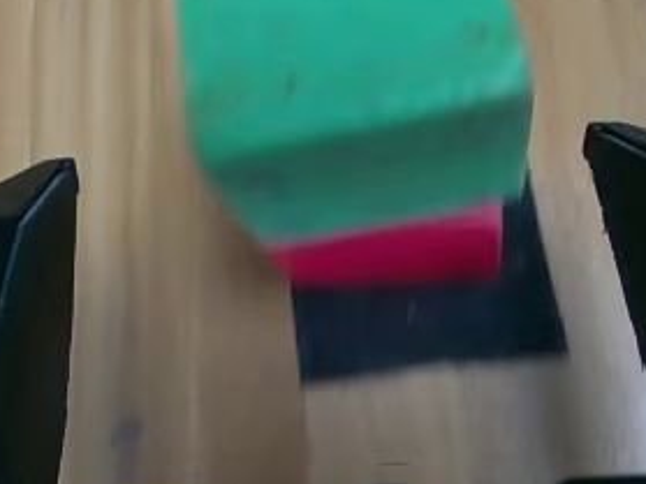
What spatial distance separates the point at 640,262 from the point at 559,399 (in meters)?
0.061

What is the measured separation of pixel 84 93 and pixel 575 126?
10.6 cm

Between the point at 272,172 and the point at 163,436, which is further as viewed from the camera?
the point at 163,436

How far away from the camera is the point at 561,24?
188 mm

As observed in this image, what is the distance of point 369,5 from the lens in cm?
10.9

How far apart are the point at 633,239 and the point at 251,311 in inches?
3.39

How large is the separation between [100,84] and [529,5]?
95 mm

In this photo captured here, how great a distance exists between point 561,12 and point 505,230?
0.158 feet

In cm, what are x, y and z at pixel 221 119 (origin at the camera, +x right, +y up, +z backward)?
(-1.2, 1.5, -10.7)

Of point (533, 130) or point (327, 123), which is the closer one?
point (327, 123)

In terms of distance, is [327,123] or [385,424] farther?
[385,424]

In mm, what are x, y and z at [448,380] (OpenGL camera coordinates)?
(22, -25, -173)

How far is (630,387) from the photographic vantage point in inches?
6.59

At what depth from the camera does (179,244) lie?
0.619 ft

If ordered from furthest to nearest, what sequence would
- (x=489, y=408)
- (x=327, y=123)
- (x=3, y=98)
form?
1. (x=3, y=98)
2. (x=489, y=408)
3. (x=327, y=123)

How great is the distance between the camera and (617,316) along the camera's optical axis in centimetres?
17.1

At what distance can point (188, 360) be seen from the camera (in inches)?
7.14

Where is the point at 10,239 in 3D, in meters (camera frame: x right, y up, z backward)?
(-0.033, 0.000, -0.093)

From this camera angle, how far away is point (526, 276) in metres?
0.176

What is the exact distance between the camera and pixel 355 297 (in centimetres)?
17.9

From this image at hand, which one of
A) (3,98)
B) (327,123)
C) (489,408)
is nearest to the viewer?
(327,123)

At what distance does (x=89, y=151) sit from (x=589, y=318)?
108 millimetres

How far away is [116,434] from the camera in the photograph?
17.9cm
